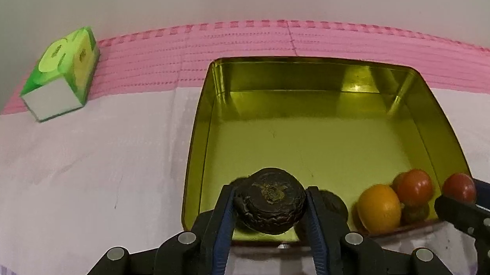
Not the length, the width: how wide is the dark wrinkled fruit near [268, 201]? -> 3.2 centimetres
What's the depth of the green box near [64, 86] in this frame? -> 22.3 centimetres
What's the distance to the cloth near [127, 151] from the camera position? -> 22.1 centimetres
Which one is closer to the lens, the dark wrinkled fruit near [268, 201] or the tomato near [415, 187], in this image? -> The dark wrinkled fruit
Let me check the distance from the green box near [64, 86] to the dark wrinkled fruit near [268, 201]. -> 30.2 centimetres
